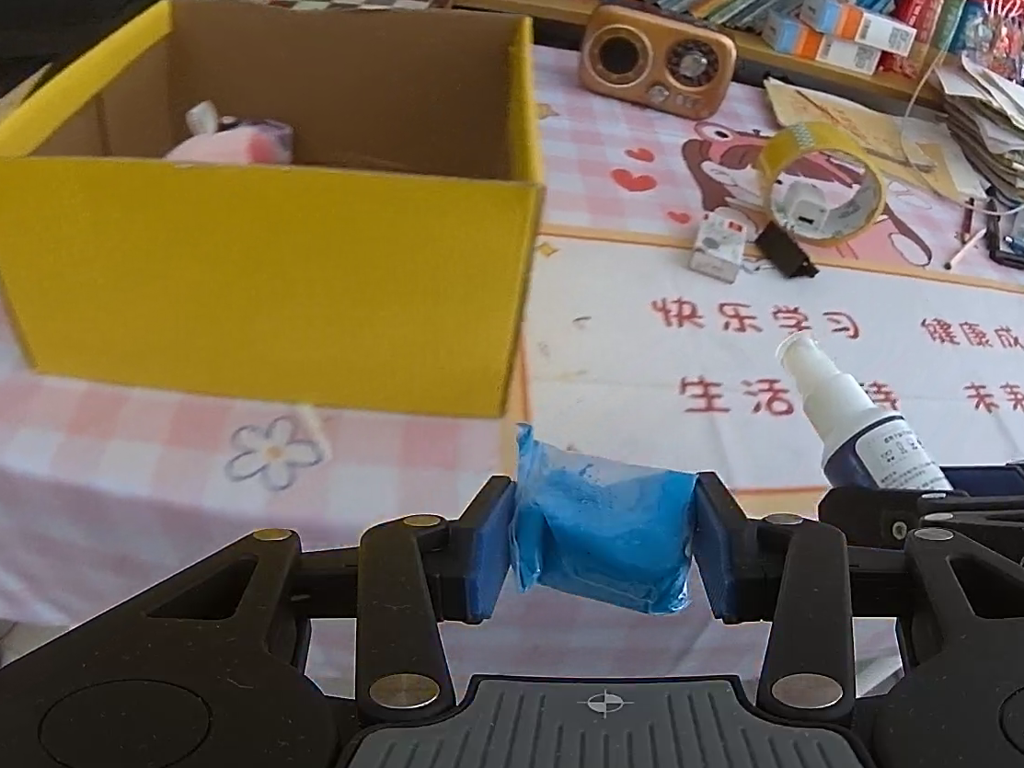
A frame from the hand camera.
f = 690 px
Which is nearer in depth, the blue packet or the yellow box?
Closer: the blue packet

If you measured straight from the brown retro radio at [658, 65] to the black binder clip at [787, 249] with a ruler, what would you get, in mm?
Roughly 238 mm.

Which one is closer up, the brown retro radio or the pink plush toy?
It's the pink plush toy.

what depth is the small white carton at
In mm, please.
It's about 420 mm away.

